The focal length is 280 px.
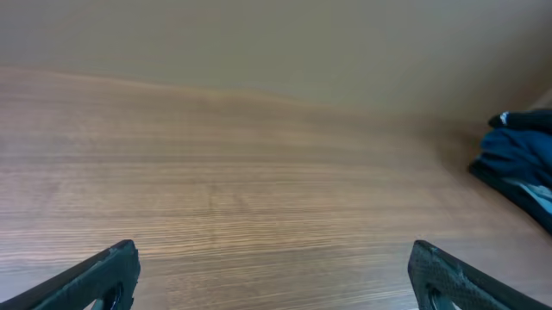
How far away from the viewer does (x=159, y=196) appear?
0.321 meters

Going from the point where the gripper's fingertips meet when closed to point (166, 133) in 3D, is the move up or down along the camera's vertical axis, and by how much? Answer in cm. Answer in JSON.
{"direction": "up", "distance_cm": 6.8}

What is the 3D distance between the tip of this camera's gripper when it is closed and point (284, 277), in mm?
203

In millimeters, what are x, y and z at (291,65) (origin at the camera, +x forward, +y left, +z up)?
(585, -33, 190)

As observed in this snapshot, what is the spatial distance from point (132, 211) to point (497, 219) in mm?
539

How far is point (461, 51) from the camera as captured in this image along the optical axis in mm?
659

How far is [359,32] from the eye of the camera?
0.571m

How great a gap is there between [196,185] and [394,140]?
1.409 ft

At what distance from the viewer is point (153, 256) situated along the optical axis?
0.861 feet

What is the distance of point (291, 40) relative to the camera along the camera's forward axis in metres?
0.551

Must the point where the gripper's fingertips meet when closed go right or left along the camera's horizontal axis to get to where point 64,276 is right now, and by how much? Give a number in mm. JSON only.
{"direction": "left", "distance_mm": 51}

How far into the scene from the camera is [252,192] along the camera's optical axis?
364mm

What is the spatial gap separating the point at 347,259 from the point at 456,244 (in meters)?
0.180

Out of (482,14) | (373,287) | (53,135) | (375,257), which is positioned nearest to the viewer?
(373,287)

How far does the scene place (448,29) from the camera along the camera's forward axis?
61.3 cm

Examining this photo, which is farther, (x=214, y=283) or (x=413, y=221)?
(x=413, y=221)

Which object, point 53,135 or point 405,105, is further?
point 405,105

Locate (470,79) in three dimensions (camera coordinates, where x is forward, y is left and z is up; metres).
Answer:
(0.723, -0.507, 0.198)

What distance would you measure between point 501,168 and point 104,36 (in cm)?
75.1

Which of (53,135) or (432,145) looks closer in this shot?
(53,135)

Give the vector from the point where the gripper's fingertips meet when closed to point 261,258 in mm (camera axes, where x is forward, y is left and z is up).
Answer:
(194, 14, -73)

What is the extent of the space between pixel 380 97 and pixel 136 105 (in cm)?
54.5

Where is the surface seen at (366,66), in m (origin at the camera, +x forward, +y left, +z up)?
(0.627, -0.202, 0.200)

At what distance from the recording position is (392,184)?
0.456 meters

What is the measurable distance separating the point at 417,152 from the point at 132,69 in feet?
1.902

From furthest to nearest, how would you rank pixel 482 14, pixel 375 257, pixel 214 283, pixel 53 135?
pixel 482 14 > pixel 53 135 > pixel 375 257 > pixel 214 283

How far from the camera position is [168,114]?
46.0cm
